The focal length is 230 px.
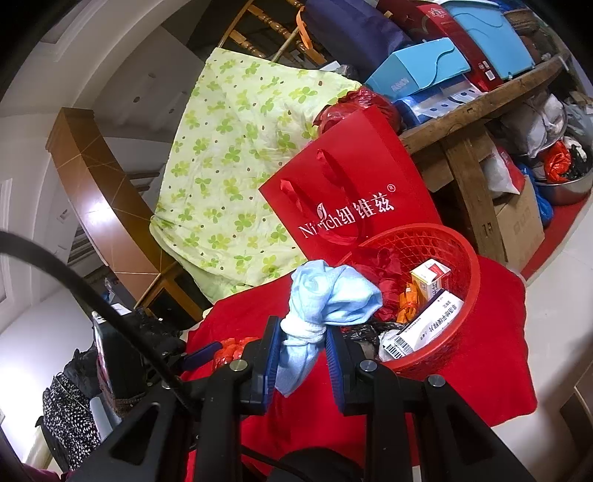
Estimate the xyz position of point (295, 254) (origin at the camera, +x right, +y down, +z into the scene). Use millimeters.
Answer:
(-24, -30, 1129)

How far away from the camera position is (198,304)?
1.35 metres

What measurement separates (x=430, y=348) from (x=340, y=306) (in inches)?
5.11

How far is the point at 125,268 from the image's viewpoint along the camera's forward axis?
3.944ft

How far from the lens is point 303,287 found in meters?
0.11

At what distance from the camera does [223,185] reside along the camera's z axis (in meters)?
1.21

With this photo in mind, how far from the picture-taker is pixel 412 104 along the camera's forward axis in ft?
1.30

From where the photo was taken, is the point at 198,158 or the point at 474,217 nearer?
the point at 474,217

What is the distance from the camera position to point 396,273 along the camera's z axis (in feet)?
1.06

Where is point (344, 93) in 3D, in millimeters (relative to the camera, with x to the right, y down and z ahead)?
(129, -497, 530)

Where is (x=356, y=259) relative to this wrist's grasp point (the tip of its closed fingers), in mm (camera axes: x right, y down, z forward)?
(94, -39, 251)

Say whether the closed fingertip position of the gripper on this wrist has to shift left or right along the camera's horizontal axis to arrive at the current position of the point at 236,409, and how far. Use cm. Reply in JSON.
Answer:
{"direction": "left", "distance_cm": 2.1}

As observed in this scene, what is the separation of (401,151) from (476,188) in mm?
306

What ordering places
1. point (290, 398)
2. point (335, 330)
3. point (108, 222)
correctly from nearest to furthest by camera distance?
1. point (335, 330)
2. point (290, 398)
3. point (108, 222)

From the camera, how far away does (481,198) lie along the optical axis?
1.436 ft

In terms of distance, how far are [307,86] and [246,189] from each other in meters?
0.70

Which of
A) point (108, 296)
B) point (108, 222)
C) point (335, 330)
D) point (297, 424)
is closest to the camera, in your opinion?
point (335, 330)

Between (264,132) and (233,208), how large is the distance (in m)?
0.53

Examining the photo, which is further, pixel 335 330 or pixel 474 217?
pixel 474 217

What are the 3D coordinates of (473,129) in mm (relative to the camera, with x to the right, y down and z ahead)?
(439, -333, 374)

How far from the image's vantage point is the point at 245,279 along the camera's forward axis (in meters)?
1.19

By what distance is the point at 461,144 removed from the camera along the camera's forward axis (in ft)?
1.28

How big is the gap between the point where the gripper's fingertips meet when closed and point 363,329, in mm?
192

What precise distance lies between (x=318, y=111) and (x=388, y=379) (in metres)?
0.72

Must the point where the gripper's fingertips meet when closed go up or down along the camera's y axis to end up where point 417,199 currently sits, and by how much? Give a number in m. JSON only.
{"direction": "up", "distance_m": 0.134}

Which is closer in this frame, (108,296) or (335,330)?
(335,330)

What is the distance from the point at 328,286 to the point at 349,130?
11.71 inches
